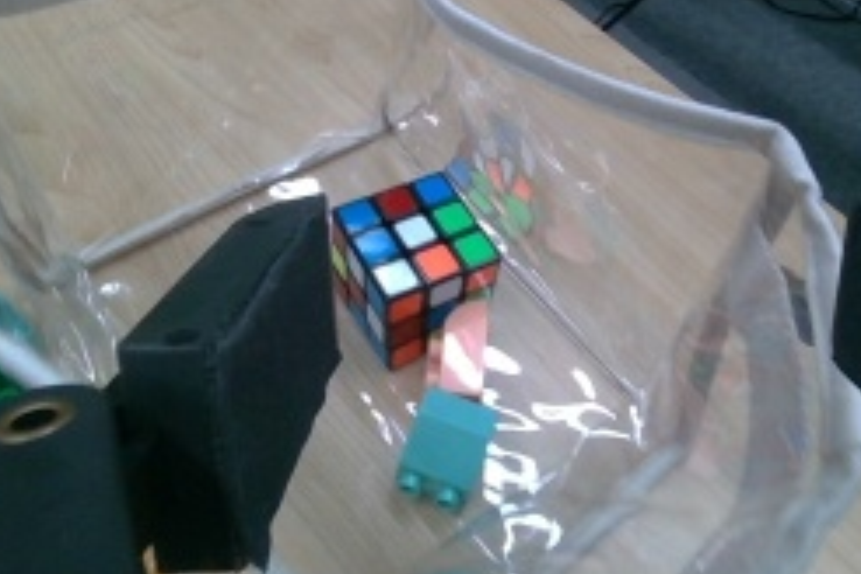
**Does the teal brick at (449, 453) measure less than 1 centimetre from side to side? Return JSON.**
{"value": false}

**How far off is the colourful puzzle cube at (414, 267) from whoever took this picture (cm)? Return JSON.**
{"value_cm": 32.1}

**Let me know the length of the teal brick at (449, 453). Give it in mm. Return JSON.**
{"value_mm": 46}

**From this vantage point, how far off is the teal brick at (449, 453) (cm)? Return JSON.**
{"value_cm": 30.1}

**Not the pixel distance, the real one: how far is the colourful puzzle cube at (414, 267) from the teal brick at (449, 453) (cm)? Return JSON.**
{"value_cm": 7.6}

